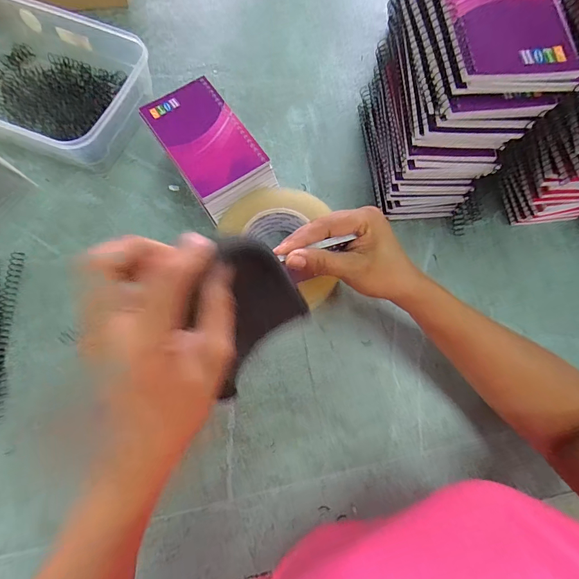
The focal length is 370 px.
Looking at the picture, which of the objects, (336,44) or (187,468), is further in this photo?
(336,44)

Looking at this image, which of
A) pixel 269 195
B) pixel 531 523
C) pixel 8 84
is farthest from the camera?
pixel 8 84

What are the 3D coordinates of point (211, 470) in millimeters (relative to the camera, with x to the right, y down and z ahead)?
(-72, 169, 359)

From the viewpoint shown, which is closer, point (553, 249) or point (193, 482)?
point (193, 482)

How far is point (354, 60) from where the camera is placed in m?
0.496

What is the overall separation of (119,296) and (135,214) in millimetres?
296

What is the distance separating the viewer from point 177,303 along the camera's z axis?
18.4 cm

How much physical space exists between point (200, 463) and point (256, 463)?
0.052 m

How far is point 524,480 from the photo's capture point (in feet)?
1.189

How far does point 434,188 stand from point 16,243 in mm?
457

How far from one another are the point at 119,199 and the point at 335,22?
0.407 m

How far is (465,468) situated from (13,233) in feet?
1.763

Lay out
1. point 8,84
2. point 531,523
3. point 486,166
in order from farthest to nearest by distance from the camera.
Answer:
point 8,84, point 486,166, point 531,523

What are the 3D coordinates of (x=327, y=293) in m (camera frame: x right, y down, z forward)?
(0.043, 0.004, 0.402)

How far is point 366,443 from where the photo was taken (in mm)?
366

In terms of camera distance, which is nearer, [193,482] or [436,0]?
[436,0]

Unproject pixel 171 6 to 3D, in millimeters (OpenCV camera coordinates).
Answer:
(-175, -421, 538)

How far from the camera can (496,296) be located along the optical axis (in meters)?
0.405

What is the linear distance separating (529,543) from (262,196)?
0.336 m

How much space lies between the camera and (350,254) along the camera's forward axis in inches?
11.02

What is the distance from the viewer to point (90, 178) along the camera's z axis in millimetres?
447

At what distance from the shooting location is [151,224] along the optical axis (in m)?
0.429

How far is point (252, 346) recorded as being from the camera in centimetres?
27.1
